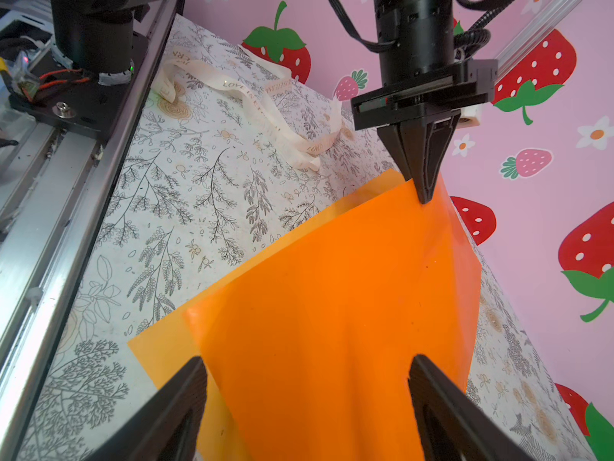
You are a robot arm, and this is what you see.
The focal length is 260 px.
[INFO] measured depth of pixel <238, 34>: 0.546 metres
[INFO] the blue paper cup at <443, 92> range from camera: Not in this picture
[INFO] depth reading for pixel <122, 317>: 0.187 metres
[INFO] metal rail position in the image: <43, 180>
